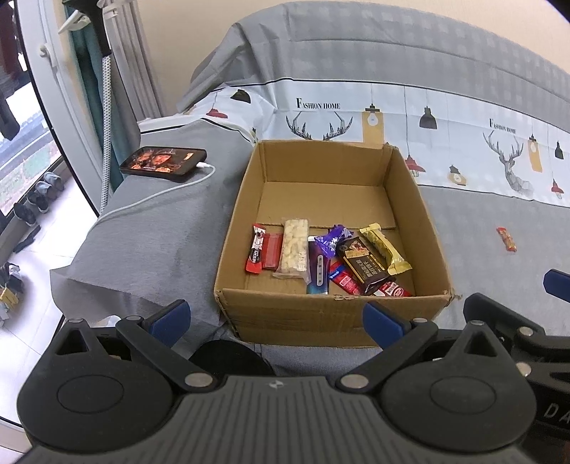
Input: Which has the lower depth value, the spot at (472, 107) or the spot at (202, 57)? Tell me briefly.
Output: the spot at (472, 107)
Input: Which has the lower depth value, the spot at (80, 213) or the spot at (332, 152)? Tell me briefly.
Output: the spot at (332, 152)
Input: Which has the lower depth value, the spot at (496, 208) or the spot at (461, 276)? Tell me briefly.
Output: the spot at (461, 276)
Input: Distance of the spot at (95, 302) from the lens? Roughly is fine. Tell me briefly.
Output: Depth: 28 centimeters.
